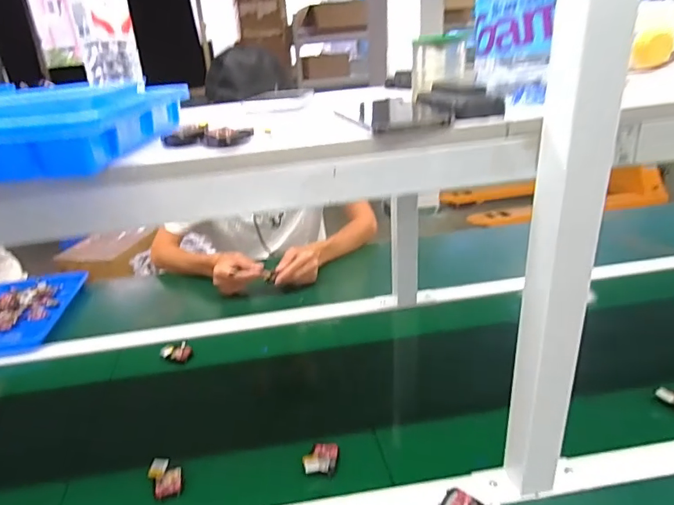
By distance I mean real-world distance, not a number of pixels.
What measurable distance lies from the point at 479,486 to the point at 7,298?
983 mm

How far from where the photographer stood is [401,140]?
39.0cm

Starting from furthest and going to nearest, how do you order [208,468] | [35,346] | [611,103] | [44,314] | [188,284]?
1. [188,284]
2. [44,314]
3. [35,346]
4. [208,468]
5. [611,103]

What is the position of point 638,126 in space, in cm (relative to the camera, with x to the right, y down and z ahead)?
(26.2, -11.0, 43.0)

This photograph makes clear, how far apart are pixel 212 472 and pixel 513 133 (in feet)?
1.68

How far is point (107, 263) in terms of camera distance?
239.6 centimetres

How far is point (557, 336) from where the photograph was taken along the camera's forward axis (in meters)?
0.46

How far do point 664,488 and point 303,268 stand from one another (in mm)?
653

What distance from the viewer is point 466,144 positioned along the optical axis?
0.41 metres

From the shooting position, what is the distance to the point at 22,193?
349 millimetres

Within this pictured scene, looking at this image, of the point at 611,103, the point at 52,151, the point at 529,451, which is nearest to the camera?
the point at 52,151

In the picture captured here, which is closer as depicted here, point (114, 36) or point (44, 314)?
point (114, 36)

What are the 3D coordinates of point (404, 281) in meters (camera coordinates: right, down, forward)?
(0.126, 0.056, 0.892)

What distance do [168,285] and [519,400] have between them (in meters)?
0.84

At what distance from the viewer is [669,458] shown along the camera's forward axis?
60.5cm

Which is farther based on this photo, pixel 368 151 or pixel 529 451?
pixel 529 451

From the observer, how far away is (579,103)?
371mm

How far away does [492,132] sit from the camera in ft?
1.34

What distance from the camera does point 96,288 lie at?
107.7 cm

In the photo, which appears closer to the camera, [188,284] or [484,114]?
[484,114]

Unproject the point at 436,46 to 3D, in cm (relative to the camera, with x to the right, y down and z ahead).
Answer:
(10.5, -22.0, 50.6)

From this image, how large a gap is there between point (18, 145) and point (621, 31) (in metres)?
0.44

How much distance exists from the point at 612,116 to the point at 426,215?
8.430 ft
